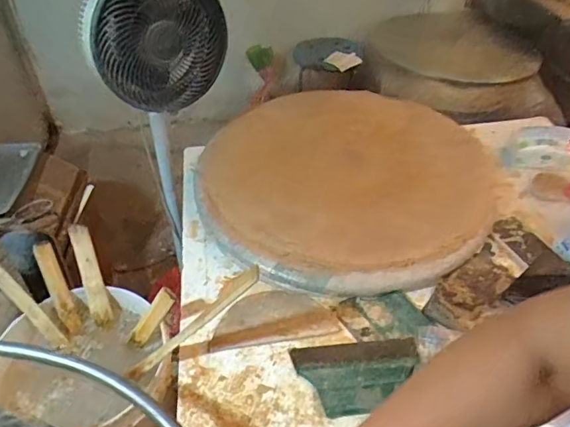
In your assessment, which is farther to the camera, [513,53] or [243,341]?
[513,53]

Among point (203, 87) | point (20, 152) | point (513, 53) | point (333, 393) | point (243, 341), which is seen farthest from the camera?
point (513, 53)

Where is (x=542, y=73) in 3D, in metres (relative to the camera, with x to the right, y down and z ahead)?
(0.967, -0.525, 1.901)

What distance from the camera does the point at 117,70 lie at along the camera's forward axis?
984mm

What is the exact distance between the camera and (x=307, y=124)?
3.657 ft

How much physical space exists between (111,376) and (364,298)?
0.46 metres

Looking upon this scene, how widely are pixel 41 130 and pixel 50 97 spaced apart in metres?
0.32

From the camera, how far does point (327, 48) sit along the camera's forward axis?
6.650ft

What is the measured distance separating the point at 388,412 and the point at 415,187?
2.473ft

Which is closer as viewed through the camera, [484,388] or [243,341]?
[484,388]

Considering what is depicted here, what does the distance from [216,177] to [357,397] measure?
0.52m

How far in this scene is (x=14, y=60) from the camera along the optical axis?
6.770 feet

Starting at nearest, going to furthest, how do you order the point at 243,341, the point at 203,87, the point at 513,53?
the point at 243,341, the point at 203,87, the point at 513,53

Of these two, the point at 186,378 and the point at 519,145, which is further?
the point at 519,145

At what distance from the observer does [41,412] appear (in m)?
0.76

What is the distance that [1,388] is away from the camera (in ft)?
2.47

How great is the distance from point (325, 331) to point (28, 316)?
0.52m

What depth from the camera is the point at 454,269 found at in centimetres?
90.4

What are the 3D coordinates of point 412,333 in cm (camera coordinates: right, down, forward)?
(20.8, 19.7, 80.8)

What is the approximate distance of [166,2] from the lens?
97.1cm

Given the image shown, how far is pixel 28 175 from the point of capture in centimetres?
141.0

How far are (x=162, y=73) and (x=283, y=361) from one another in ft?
2.13

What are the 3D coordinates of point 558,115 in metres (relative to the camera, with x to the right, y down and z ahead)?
(1.154, -0.416, 2.136)
